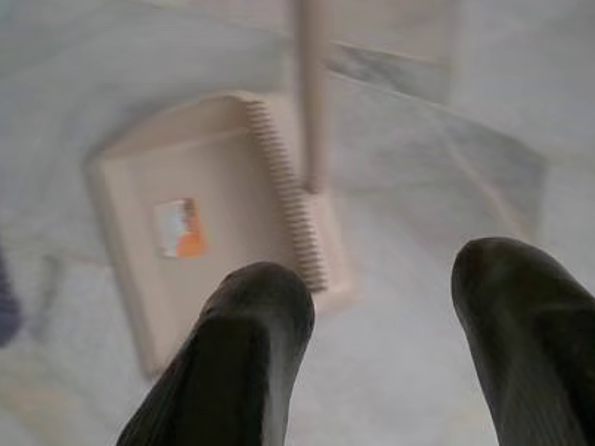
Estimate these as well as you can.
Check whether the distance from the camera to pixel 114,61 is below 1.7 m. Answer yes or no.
Yes
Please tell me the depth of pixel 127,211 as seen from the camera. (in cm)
Around 66.0 cm.
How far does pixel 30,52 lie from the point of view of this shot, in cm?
Somewhere near 78.7 cm.
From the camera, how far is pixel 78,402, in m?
0.619 m from the camera.
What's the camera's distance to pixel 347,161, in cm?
Maybe 69.0 cm.
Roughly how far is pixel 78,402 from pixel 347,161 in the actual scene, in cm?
Looks like 39.7 cm.
